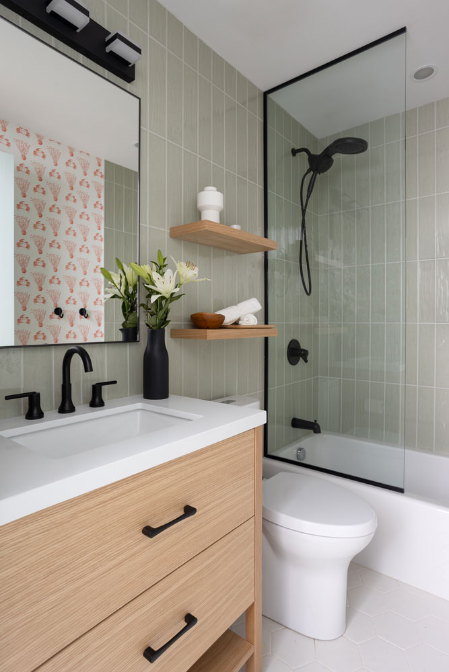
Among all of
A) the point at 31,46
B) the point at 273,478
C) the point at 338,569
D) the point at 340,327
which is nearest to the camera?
the point at 31,46

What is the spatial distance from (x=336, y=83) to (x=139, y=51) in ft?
3.69

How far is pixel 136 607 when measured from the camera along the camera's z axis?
80 centimetres

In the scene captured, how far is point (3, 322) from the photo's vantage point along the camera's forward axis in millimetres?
1092

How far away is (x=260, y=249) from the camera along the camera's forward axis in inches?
75.9

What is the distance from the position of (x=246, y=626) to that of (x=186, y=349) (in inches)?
39.9

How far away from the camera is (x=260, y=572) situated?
1.21 meters

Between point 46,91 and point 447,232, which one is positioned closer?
point 46,91

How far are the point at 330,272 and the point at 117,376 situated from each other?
1263 millimetres

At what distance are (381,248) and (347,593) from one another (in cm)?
155

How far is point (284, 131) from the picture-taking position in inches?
86.2

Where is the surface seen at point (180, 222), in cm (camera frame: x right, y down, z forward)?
(-19, -49, 166)

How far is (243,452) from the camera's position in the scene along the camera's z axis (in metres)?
1.11

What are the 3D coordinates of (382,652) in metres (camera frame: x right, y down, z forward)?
(0.55, 1.10, 1.35)

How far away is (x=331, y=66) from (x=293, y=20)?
0.39 metres

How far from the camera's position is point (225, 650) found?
3.95 ft

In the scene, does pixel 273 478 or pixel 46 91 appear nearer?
pixel 46 91

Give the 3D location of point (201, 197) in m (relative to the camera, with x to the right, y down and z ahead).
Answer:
(-0.10, -0.59, 1.66)

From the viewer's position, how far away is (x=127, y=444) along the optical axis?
2.81 feet

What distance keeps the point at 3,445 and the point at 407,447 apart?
230cm

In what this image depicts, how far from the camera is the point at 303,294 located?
85.7 inches

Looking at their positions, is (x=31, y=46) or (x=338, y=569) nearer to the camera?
(x=31, y=46)

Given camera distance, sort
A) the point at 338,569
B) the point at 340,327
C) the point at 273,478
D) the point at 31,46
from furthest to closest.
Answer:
1. the point at 340,327
2. the point at 273,478
3. the point at 338,569
4. the point at 31,46
